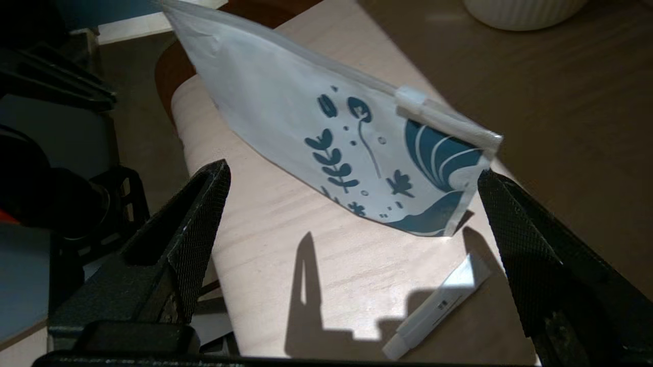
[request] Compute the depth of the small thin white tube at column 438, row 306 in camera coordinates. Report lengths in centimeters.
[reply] Roughly 17.3 cm from the viewpoint.
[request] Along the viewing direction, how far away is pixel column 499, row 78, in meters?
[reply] Maybe 0.232 m.
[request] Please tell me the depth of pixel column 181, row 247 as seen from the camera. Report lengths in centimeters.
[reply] Estimated at 7.9 cm.
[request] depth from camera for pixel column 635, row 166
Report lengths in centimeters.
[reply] Roughly 18.7 cm from the viewpoint.
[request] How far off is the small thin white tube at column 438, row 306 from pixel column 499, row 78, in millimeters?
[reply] Around 164 mm.
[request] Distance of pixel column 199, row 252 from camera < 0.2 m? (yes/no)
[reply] yes
